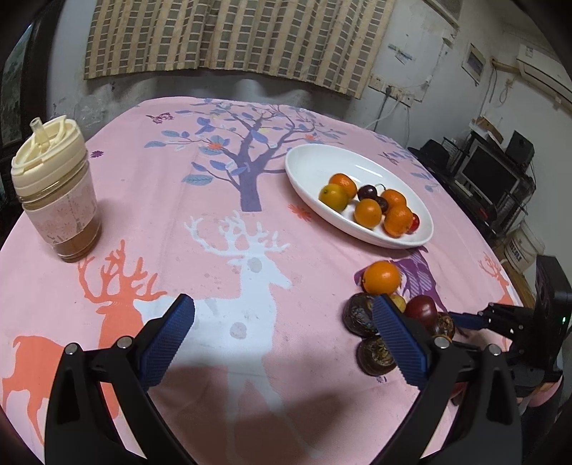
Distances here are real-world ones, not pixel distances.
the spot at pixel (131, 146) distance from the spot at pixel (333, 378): 0.420 m
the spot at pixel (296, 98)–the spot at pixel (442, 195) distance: 0.852 m
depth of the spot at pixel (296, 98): 0.962 m
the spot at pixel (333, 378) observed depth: 0.141 m
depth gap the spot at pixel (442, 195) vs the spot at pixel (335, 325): 0.282 m
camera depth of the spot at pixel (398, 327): 0.080 m
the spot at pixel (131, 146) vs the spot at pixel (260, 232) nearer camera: The spot at pixel (260, 232)
